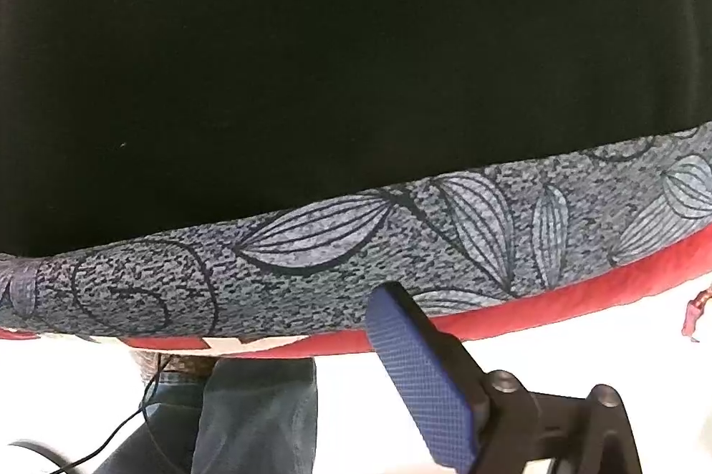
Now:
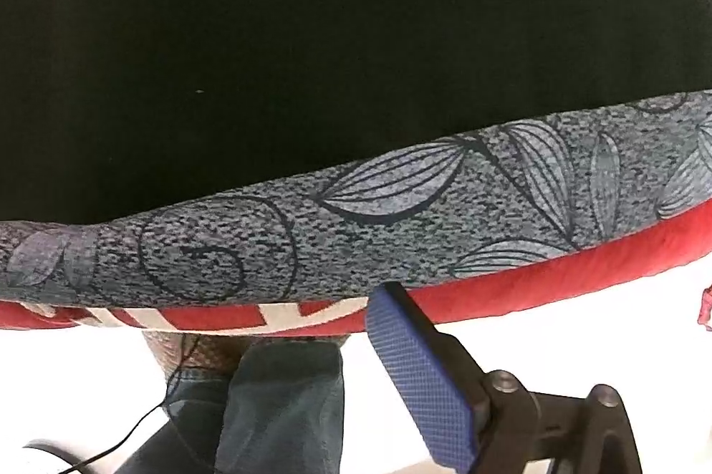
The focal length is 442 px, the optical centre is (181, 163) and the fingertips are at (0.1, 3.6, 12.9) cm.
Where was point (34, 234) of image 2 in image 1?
out of view
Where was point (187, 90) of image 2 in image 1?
[113, 143]
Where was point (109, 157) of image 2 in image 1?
[50, 197]
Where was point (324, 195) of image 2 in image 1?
[242, 245]
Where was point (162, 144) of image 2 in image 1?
[96, 187]
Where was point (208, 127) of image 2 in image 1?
[134, 177]
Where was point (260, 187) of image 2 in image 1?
[185, 232]
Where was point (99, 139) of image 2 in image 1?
[41, 180]
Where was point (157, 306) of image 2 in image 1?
[97, 334]
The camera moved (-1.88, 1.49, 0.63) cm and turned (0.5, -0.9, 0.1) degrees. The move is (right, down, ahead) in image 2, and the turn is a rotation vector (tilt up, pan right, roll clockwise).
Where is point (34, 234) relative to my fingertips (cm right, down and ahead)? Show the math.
Same point in image 1: out of view, so can't triangulate
Depth ≈ 13.5 cm
Right of the camera ≈ -4.7 cm
Down from the camera ≈ 2.3 cm
From the fingertips = (right, down, depth) - fingertips = (-4.7, 2.3, 13.5) - (0.1, 3.6, 12.9) = (-4.8, -1.3, 0.6) cm
Between the fingers? maybe
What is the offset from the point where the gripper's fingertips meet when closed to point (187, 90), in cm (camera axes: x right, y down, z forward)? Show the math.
Same point in image 1: (113, 143)
Lens distortion: small
Without the rotation = (113, 143) rotated by (-0.5, 0.9, -0.1) degrees = (120, 147)
Parallax in x = 120 - 187 = -67 px
Pixels from centre = 120 - 181 = -61 px
Depth = (focal length · move right - pixels from centre · move ahead) / parallax = (442 · (-1.88) - (-61) · 0.63) / (-67) = (-830.96 - (-38.43)) / (-67) = -792.53 / (-67) = 11.8 cm
Right of the camera = (x - centre x) · depth / focal length = (187 - 181) · 11.8 / 442 = 0.2 cm
Down from the camera = (y - centre y) · depth / focal length = (90 - 163) · 11.8 / 442 = -1.9 cm
From the fingertips = (right, down, depth) - fingertips = (0.2, -1.9, 11.8) - (0.1, 3.6, 12.9) = (0.1, -5.5, -1.1) cm
Between the fingers? no
